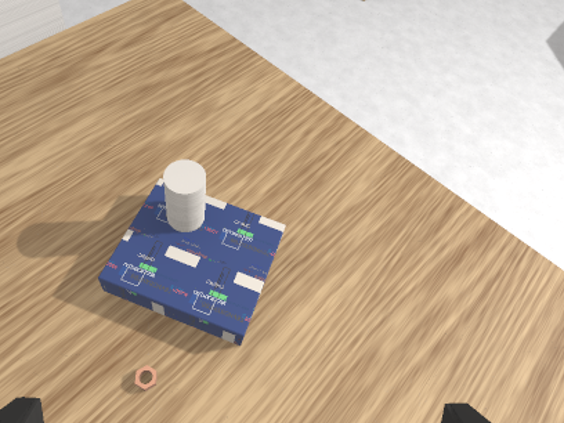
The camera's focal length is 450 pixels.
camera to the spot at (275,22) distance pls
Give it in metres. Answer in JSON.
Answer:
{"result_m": 2.049}
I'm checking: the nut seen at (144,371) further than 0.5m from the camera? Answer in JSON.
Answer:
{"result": false}
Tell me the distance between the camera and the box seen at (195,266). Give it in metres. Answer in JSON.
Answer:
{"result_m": 0.391}
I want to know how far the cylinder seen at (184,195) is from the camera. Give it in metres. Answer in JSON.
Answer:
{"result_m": 0.355}
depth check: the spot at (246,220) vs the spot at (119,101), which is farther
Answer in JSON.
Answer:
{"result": "spot at (119,101)"}
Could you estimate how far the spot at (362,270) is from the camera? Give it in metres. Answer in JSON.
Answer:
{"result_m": 0.452}
